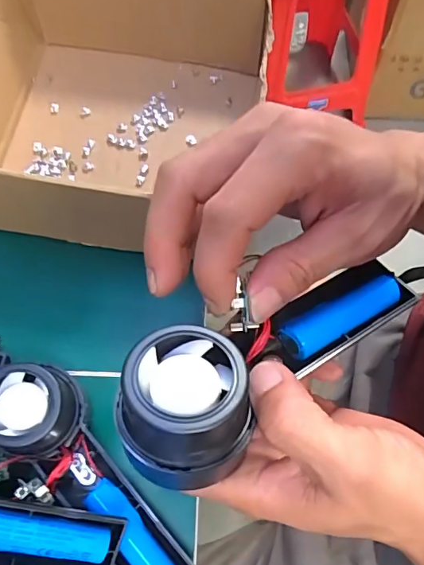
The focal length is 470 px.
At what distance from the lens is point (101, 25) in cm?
43.0

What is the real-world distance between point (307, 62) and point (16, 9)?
120.0 centimetres

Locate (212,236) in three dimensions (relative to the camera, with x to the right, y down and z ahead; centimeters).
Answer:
(0.1, -1.6, 18.6)

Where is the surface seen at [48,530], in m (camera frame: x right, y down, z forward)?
(-0.082, 0.126, 0.223)

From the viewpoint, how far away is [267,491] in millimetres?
186

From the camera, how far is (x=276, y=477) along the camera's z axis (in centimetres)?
18.7

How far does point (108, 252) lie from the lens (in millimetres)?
361

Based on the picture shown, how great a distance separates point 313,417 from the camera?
0.564 feet

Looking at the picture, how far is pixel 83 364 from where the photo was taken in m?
0.322

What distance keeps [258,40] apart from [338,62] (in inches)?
45.63

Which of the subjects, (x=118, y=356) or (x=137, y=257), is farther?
(x=137, y=257)

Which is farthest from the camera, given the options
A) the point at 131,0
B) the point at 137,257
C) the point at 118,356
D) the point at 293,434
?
the point at 131,0

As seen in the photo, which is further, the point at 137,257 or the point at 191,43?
the point at 191,43

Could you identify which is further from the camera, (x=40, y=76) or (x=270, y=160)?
(x=40, y=76)

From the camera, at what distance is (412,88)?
1223mm

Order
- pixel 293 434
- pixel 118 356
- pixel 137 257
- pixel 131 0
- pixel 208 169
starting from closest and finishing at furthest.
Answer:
pixel 293 434 < pixel 208 169 < pixel 118 356 < pixel 137 257 < pixel 131 0

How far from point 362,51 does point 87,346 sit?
41.80 inches

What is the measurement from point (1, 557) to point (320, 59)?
151.6 centimetres

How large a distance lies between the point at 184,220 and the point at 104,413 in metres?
0.163

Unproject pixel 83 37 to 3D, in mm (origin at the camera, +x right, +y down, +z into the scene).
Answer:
(-107, -201, 441)

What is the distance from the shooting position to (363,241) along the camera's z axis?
20.7 centimetres

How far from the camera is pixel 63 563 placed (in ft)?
0.743
